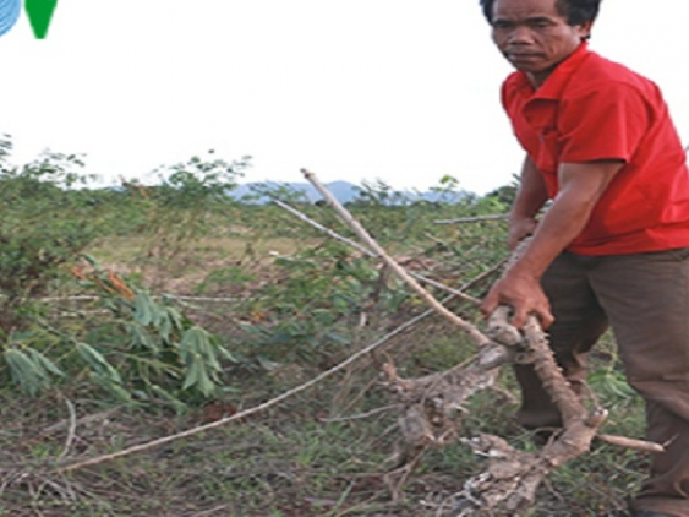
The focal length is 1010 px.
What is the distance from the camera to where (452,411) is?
2.35 m

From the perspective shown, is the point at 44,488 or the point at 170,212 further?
the point at 170,212

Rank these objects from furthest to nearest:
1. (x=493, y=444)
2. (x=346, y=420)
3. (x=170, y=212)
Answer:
(x=170, y=212) → (x=346, y=420) → (x=493, y=444)

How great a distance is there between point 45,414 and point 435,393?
1595mm

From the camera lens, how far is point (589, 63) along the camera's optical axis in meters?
2.36

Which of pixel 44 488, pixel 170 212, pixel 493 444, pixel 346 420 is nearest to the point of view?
pixel 493 444

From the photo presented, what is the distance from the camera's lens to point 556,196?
238cm

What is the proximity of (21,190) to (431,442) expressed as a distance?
1947 millimetres

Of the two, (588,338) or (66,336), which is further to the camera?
(66,336)

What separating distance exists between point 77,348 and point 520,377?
1.52 m

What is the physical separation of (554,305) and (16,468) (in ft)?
5.26

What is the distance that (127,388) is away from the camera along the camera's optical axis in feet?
11.7

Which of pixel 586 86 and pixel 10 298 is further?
pixel 10 298

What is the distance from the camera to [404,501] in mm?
2699

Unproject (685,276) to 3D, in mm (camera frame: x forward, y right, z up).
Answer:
(2502, 843, -44)

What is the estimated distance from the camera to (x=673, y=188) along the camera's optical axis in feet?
8.05

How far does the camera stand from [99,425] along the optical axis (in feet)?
10.7

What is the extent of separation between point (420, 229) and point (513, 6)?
1.83m

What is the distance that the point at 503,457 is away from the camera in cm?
225

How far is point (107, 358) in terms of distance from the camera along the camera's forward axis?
3625 millimetres

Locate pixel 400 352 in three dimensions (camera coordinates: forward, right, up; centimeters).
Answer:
(367, 20, -34)

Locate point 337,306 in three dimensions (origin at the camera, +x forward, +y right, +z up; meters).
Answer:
(3.86, -0.03, -0.18)

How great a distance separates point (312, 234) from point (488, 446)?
186 cm
